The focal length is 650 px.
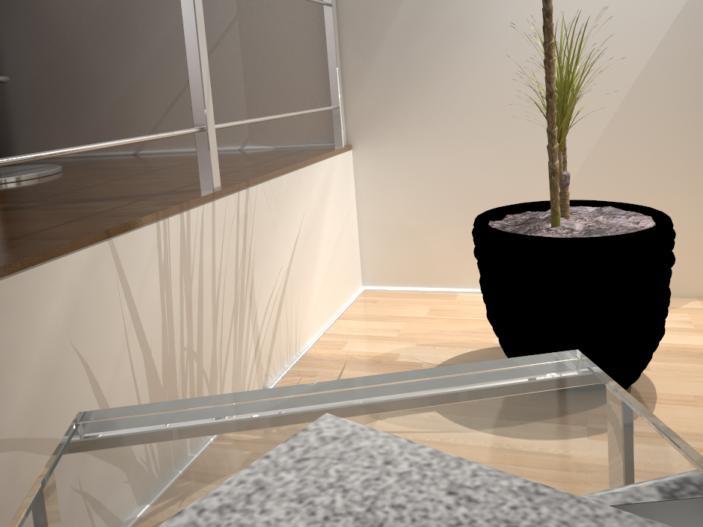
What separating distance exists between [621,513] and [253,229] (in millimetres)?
1200

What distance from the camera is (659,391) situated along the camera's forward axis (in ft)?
4.30

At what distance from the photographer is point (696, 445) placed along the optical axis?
1.13m

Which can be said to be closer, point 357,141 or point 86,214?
point 86,214

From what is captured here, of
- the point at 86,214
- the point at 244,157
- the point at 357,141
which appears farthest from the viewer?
the point at 357,141

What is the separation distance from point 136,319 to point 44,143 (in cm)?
159

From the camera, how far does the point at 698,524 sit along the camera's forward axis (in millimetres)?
221

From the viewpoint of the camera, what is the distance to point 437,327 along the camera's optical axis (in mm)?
1712

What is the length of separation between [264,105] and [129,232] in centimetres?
111

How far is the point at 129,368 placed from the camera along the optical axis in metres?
1.01

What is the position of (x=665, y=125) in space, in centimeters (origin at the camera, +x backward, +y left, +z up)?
(-166, -82, 36)

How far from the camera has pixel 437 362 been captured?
4.97 feet

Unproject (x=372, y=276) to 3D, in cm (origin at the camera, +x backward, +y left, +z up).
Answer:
(-205, -6, -4)

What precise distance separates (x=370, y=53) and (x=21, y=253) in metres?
1.27

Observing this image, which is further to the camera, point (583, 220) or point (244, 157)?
point (244, 157)

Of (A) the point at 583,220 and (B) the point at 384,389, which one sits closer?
(B) the point at 384,389

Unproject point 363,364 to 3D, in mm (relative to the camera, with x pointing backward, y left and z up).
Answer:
(-1535, -28, -225)

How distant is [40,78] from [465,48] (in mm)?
1493

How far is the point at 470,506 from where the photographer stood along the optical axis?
0.21m

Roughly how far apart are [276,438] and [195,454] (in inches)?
2.1

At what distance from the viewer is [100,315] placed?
94 cm

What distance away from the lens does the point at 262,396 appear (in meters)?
0.52

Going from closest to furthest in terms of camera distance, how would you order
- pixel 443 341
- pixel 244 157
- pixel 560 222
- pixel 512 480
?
pixel 512 480
pixel 560 222
pixel 443 341
pixel 244 157
